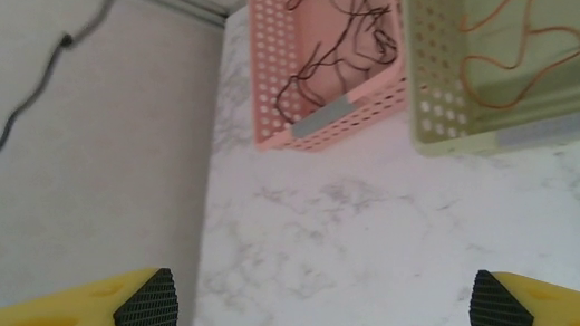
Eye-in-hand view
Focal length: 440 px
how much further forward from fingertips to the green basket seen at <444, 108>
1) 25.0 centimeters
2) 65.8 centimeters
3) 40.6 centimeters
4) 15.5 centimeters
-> 1)
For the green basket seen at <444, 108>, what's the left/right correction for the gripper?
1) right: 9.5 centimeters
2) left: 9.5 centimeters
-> 1)
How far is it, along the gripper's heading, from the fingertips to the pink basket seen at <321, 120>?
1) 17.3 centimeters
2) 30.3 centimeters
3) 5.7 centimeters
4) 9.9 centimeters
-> 2)
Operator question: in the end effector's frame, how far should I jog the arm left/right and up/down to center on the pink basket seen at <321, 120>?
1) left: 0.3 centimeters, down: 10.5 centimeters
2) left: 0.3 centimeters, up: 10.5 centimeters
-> 1)
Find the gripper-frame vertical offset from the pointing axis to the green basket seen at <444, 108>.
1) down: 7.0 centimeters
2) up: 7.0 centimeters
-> 1)
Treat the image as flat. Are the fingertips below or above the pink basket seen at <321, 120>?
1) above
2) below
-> 2)
